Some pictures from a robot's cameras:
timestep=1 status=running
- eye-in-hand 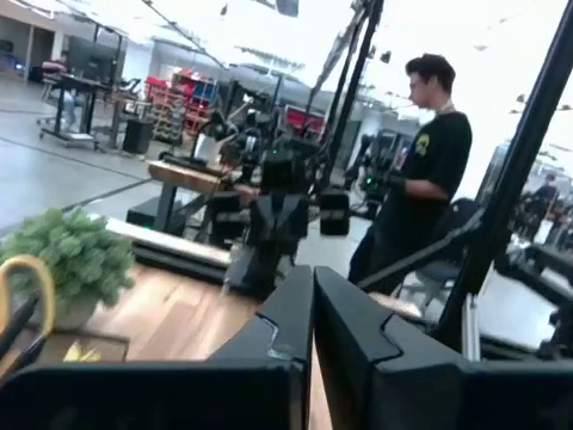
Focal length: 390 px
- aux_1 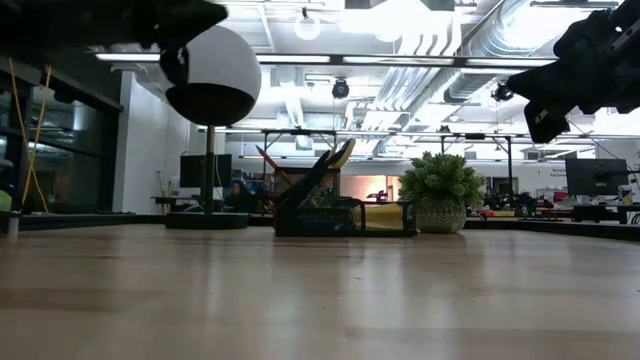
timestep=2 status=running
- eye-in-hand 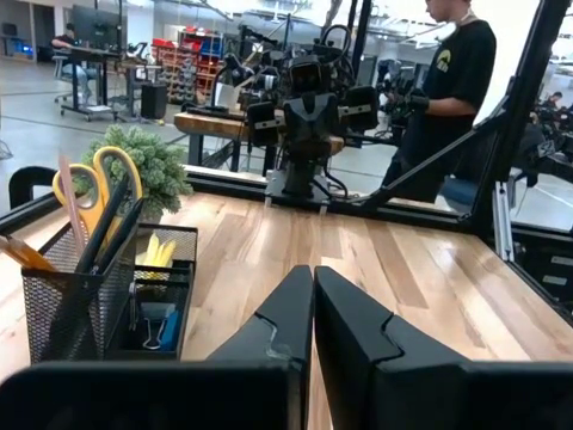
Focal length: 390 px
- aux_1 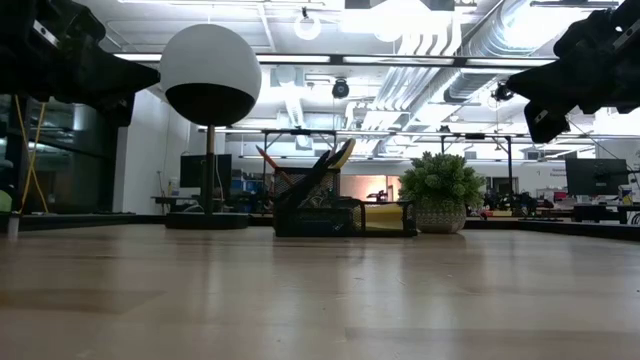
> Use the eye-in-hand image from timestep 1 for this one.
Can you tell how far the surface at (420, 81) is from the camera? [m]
1.78 m from the camera.
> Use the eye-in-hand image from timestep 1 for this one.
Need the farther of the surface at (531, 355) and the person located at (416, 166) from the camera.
The person located at (416, 166) is deeper.
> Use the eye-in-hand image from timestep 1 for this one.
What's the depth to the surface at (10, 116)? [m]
5.00 m.
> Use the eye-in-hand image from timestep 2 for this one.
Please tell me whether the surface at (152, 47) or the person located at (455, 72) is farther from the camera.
Farther: the surface at (152, 47)
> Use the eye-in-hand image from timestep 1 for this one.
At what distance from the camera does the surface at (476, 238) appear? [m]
I'd say 0.66 m.
